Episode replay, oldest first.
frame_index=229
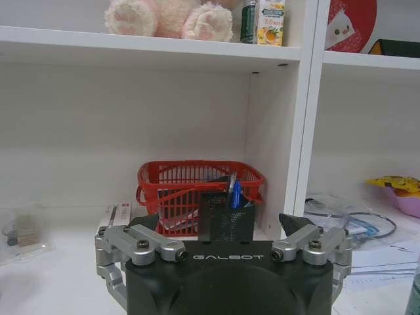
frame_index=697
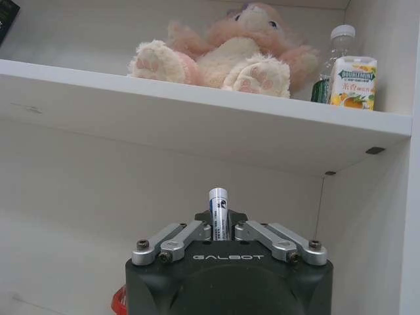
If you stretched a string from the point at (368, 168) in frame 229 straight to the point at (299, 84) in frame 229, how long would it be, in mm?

About 479 millimetres.

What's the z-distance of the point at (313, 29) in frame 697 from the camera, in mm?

Roughly 491 millimetres.

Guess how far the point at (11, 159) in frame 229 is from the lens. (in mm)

Somewhere near 579 millimetres.

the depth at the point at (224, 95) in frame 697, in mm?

Its depth is about 230 millimetres.

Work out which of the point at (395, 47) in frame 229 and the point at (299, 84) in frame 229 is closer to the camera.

The closer one is the point at (299, 84) in frame 229.

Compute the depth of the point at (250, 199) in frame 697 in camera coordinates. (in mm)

Roughly 451 millimetres.

